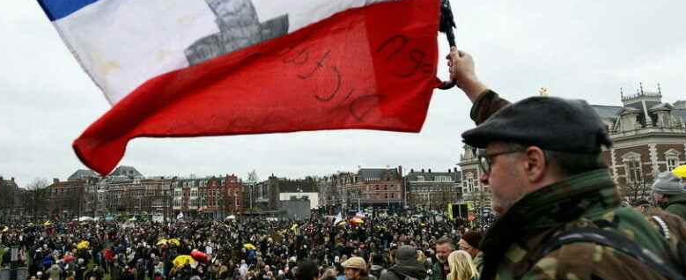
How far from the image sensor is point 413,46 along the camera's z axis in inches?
160

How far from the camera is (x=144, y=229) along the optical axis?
4942cm

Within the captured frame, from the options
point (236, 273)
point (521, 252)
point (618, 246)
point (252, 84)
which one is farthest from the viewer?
point (236, 273)

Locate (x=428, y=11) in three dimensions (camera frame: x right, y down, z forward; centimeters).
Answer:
(65, -99, 408)

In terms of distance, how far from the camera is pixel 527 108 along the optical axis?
1.65m

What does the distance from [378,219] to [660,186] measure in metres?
53.6

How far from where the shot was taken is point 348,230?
38.4 m

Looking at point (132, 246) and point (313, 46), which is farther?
point (132, 246)

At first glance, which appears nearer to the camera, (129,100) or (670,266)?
(670,266)

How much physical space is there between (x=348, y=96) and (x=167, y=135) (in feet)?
4.27

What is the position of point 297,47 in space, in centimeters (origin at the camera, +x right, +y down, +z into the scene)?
(-35, -70, 395)

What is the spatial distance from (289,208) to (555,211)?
2795 inches

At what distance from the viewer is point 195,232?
41.3 m

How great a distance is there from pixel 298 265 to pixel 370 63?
298 centimetres

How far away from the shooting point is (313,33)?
13.1 ft

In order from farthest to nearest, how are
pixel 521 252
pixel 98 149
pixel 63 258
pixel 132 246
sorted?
pixel 132 246, pixel 63 258, pixel 98 149, pixel 521 252

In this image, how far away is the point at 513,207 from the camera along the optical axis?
1532mm

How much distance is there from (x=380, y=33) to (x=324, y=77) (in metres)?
0.59

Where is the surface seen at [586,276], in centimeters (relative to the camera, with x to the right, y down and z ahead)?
(55, 31, 124)

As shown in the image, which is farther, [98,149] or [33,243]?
[33,243]

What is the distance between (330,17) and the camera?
3999mm

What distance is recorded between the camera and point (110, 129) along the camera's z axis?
3251 millimetres

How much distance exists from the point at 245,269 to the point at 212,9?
1517 cm
